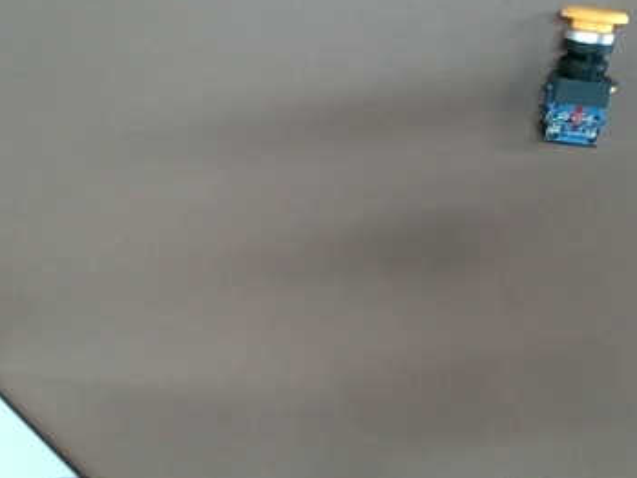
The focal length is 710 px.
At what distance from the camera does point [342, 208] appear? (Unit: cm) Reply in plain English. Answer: The estimated depth of point [342, 208] from the camera is 48.4 centimeters.
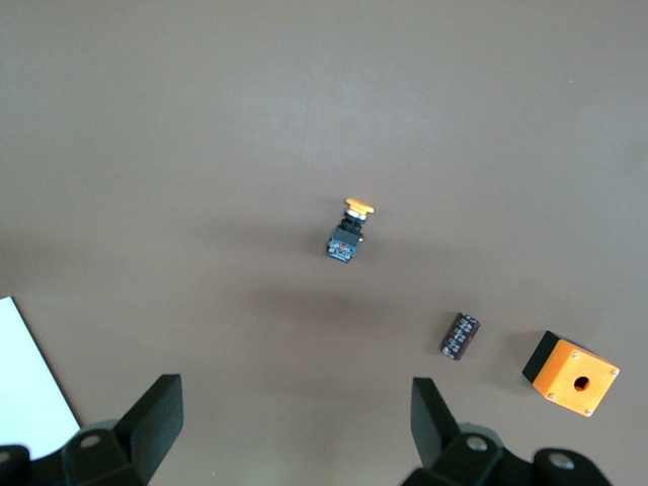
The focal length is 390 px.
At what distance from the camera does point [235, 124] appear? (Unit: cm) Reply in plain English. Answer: The estimated depth of point [235, 124] from the camera is 51.0 centimeters.
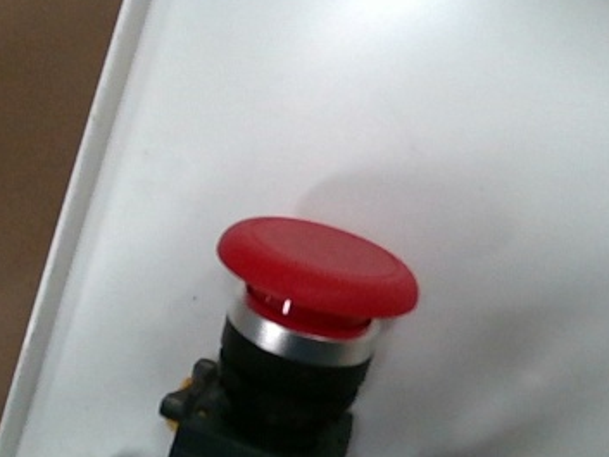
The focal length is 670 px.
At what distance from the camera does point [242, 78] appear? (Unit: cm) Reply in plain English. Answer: The estimated depth of point [242, 78] from the camera is 15.9 centimeters.
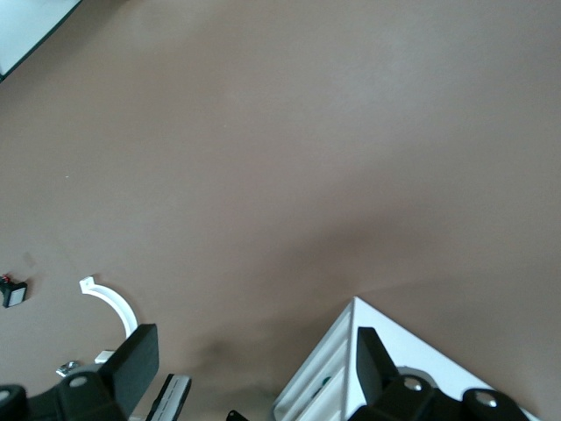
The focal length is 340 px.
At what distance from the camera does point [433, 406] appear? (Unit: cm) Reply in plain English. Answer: The estimated depth of point [433, 406] from the camera is 9.9 centimeters.
